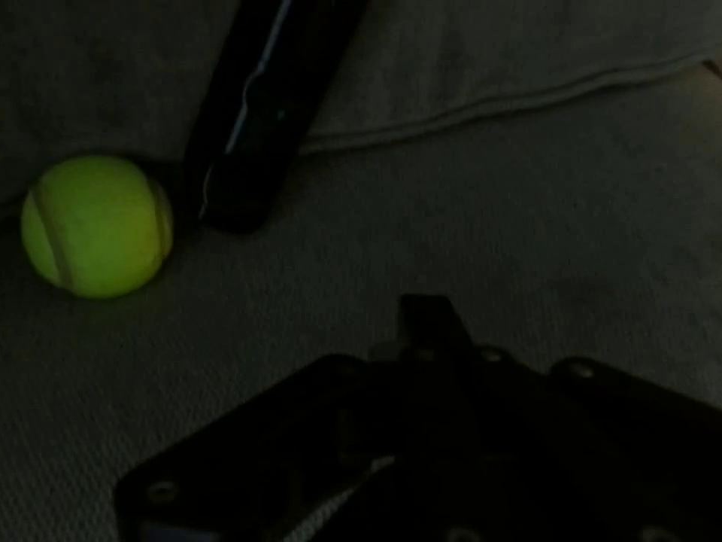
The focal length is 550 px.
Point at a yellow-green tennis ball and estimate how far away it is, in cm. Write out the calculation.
Pixel: (96, 226)
Opposite edges: (97, 155), (97, 299)
Size in pixels = 299 − 155 = 144 px
Real size ≈ 6.1 cm
Distance = focal length × real size ÷ size in pixels = 550 × 6.1 ÷ 144 = 23.3 cm
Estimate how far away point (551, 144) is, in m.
0.302
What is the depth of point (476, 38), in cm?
27.0
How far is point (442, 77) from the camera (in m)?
0.279
